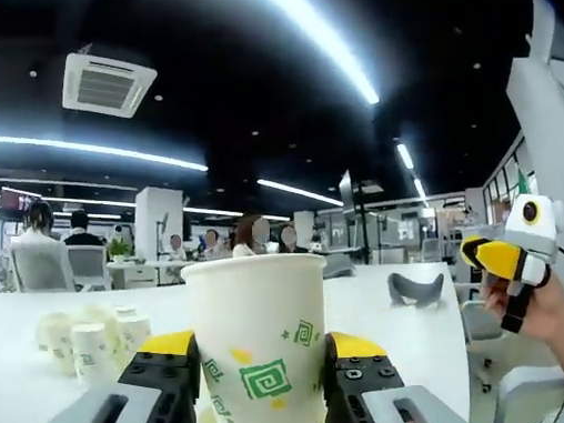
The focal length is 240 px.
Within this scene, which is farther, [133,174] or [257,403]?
[133,174]

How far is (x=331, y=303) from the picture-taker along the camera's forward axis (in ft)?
2.228

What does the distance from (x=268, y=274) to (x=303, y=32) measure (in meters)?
2.265

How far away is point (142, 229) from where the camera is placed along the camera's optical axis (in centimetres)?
423.6

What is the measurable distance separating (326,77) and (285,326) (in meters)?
2.687

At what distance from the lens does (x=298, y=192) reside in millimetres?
5421

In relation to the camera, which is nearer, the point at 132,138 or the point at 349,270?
the point at 349,270

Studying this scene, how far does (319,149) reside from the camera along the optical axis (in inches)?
151.82

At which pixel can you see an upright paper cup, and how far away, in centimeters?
(255, 351), 8.0 centimeters

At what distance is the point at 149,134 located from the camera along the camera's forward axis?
2866mm

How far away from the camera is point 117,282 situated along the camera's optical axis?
196.9 cm

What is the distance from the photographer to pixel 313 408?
81mm

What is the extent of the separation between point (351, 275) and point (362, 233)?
2.833 feet

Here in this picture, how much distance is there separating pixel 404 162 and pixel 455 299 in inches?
179.77

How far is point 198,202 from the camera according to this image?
509.6 centimetres

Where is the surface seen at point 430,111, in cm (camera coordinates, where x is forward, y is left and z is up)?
(266.0, -213.2, 145.6)

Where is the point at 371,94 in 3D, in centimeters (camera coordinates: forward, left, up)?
(234.1, -104.1, 135.1)

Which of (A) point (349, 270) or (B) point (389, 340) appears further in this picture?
(A) point (349, 270)
